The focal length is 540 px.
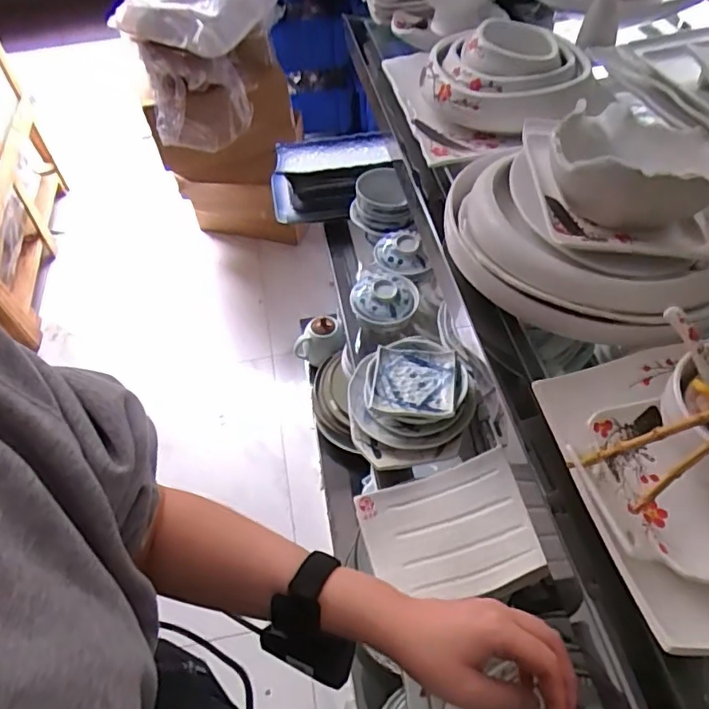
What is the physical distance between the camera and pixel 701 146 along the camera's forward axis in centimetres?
52.6

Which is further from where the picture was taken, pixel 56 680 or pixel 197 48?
pixel 197 48

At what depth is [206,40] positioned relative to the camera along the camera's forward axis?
1593 mm

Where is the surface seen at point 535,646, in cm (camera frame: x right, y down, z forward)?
(11.5, 18.5, 34.5)

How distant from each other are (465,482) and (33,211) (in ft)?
7.363

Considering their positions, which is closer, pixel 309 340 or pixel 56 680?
pixel 56 680

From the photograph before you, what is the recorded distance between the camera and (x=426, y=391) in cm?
83.4

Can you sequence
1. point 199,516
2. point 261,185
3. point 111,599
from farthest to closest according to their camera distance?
point 261,185, point 199,516, point 111,599

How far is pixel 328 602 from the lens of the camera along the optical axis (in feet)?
1.232

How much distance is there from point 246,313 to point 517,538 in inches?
64.37

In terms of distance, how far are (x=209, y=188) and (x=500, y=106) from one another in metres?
1.495

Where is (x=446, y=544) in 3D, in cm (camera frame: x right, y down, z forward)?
(10.8, 22.1, 63.4)

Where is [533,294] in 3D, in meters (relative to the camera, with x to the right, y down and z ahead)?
(0.169, -0.056, 0.513)

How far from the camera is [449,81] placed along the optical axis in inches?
29.93

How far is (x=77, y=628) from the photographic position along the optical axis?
24.2 cm

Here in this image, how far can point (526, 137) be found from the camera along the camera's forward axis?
640 mm

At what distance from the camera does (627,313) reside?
488 millimetres

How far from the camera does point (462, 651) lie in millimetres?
345

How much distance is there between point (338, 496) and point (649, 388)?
109.4 centimetres

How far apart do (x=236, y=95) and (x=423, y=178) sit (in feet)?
4.092

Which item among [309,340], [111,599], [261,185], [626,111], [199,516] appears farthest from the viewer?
[261,185]

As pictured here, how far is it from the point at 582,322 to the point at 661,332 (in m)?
0.067

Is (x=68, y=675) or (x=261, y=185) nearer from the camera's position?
(x=68, y=675)
